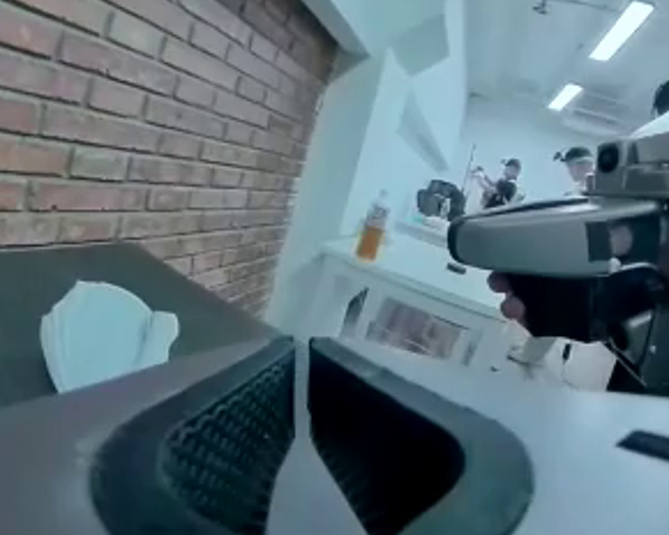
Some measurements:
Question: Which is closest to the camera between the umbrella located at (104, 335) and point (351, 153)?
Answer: Going with the umbrella located at (104, 335).

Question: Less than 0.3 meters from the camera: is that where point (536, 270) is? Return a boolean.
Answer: true

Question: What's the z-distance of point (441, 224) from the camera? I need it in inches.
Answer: Roughly 114.6 inches from the viewpoint.

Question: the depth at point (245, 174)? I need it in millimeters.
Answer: Depth: 927 millimeters.

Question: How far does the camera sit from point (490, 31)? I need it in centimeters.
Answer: Roughly 313.9 centimeters.

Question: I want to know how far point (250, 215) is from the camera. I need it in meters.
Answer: I'd say 1.035 meters.

